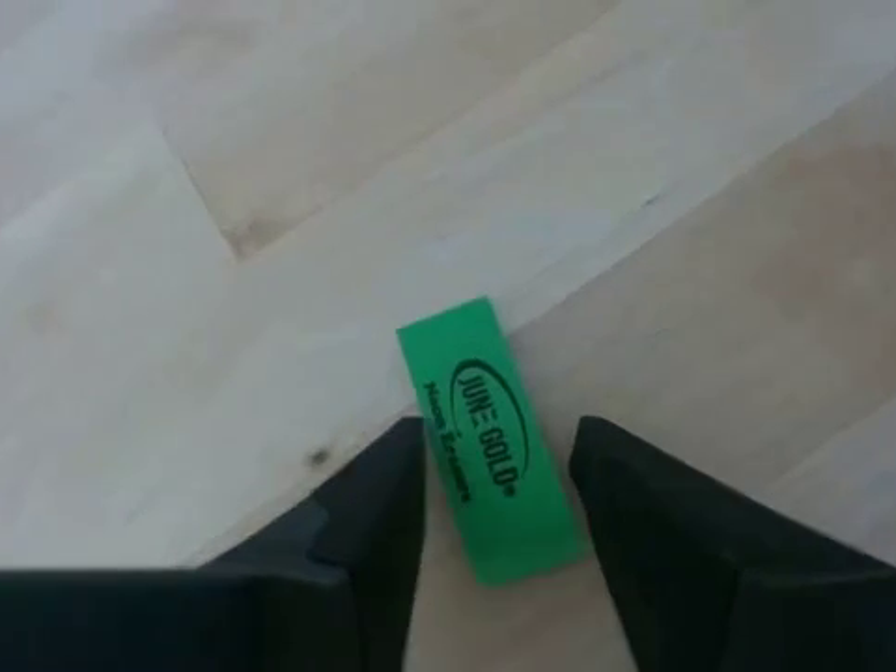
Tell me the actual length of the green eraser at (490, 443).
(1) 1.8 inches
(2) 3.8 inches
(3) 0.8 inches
1
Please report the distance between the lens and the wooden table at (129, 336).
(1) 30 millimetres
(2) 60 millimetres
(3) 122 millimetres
3
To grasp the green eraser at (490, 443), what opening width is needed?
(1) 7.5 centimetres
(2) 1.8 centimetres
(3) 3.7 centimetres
2
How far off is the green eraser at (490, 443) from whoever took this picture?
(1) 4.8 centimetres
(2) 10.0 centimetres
2
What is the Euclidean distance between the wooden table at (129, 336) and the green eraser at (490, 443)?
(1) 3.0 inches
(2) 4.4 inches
1
